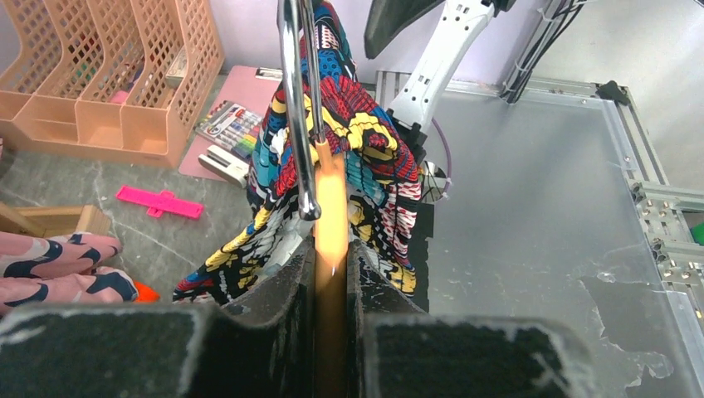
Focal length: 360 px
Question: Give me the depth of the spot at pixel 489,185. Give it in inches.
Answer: around 26.2in

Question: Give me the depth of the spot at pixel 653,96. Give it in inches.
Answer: around 40.0in

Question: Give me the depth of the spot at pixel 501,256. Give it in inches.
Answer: around 23.3in

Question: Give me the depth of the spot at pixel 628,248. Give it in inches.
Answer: around 24.1in

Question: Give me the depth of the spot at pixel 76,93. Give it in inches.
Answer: around 27.1in

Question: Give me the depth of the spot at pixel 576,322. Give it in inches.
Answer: around 21.2in

